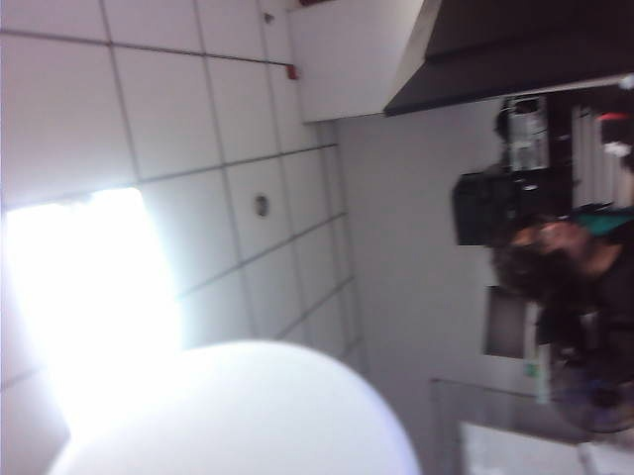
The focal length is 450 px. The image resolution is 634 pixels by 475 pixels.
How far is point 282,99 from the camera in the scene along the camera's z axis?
3243 mm

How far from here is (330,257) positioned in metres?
3.893

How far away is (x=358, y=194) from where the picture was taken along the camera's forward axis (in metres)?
4.013

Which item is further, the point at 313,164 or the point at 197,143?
the point at 313,164

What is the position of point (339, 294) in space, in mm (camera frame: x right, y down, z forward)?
(149, 524, 4033)

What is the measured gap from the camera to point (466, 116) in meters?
3.516

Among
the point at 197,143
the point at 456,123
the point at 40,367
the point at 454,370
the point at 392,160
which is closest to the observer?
the point at 40,367

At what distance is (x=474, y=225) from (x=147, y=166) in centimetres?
250.0

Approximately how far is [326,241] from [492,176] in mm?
1421

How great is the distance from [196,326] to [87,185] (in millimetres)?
990

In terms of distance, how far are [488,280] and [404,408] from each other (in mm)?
1590

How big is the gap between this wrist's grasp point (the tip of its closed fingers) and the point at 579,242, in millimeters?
1481

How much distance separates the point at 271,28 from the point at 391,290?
2.405 meters

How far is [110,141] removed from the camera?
2142 millimetres

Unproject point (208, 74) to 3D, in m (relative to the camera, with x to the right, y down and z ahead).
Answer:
(-0.665, -0.941, 2.634)

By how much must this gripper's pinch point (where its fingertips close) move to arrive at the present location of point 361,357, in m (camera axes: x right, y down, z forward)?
(0.383, 1.150, 4.294)

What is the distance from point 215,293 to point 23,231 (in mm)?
1133

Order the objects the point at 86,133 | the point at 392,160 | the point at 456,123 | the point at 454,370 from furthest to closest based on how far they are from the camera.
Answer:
the point at 454,370, the point at 392,160, the point at 456,123, the point at 86,133

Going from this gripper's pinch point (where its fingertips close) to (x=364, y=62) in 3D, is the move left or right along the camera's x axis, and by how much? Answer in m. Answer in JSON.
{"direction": "right", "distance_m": 0.301}

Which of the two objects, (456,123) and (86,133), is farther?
(456,123)

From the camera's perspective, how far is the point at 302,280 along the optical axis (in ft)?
11.636

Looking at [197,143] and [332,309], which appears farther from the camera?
[332,309]

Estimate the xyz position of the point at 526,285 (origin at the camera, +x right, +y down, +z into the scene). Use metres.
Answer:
(0.641, 0.156, 1.423)

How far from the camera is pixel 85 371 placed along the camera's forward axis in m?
2.010

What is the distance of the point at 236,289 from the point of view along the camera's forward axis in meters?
2.878

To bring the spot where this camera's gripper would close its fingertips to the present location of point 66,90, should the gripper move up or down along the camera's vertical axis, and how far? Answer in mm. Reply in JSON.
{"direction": "up", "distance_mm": 672}

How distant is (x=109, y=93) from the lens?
213.7cm
